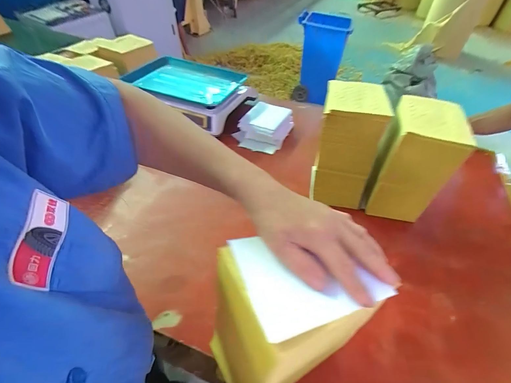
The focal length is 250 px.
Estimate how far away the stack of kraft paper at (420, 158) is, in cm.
55.1
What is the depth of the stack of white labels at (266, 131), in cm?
81.4
